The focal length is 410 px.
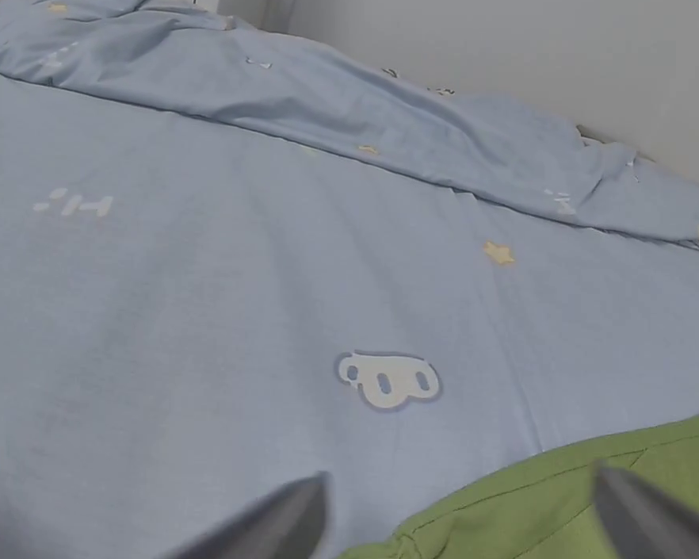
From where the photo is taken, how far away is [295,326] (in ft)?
0.714

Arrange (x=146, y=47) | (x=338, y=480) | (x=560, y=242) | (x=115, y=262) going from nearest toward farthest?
(x=338, y=480), (x=115, y=262), (x=560, y=242), (x=146, y=47)

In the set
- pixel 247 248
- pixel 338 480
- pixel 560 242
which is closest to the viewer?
pixel 338 480

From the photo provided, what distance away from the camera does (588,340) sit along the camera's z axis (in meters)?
0.265

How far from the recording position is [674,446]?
0.189m

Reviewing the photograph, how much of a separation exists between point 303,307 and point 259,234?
0.072 m

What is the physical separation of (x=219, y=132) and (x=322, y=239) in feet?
0.615

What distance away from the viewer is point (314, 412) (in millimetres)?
178

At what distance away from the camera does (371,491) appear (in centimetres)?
15.3

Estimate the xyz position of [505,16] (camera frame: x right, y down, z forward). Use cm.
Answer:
(49.2, -91.7, 118.9)

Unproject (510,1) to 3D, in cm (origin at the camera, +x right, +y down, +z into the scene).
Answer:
(50.2, -96.0, 115.7)

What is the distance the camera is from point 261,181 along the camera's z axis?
13.14 inches

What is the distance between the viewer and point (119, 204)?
0.863 feet

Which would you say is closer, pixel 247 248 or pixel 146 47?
pixel 247 248

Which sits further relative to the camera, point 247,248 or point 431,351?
point 247,248

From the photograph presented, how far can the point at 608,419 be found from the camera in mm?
205

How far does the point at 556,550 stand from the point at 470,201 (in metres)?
0.342

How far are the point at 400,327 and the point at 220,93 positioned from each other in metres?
0.324

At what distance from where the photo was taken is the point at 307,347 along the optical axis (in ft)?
0.683

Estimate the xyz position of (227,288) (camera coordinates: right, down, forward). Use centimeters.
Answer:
(-6.7, 0.5, 22.9)

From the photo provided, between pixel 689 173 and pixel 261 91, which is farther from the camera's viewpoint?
pixel 689 173

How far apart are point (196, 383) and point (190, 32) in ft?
1.717

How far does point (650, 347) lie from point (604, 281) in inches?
3.72
